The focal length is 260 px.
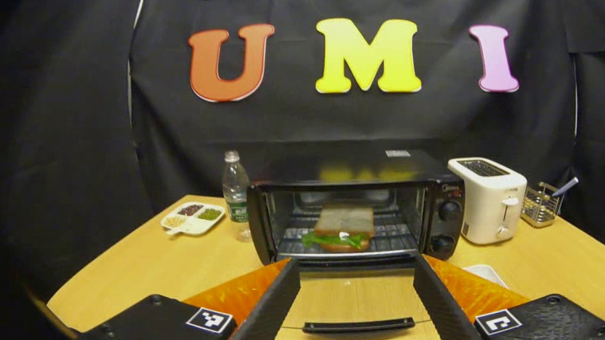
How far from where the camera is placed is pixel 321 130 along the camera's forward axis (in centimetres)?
76.9

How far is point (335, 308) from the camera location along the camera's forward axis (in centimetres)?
32.1

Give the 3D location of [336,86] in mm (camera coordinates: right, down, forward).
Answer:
(97, -289, 734)

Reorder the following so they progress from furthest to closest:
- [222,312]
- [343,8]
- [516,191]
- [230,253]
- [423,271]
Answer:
[343,8] → [230,253] → [516,191] → [423,271] → [222,312]

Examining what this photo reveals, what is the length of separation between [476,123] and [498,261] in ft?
1.780

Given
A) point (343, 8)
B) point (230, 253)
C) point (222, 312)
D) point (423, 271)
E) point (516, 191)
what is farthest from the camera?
point (343, 8)

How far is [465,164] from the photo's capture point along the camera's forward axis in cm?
48.9

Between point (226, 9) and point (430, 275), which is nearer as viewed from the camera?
point (430, 275)

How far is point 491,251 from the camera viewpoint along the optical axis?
1.183ft

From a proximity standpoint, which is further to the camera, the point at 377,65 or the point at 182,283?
the point at 377,65

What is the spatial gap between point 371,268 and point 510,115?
2.433 ft

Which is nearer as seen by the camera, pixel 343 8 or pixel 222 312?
pixel 222 312

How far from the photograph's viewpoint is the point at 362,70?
0.712 meters

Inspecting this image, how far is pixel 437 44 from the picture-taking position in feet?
2.130

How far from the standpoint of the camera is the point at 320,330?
26.3cm

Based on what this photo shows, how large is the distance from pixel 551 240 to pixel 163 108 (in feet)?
3.948

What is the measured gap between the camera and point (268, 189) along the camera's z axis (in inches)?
14.32

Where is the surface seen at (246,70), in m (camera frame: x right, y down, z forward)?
(-0.197, -0.357, 0.761)

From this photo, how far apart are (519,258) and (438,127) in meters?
0.516

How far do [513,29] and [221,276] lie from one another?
1.161 m

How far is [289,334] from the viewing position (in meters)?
0.274

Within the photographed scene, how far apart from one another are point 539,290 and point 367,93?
0.725m

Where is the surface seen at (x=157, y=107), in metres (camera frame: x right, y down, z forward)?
(-0.554, -0.241, 0.808)
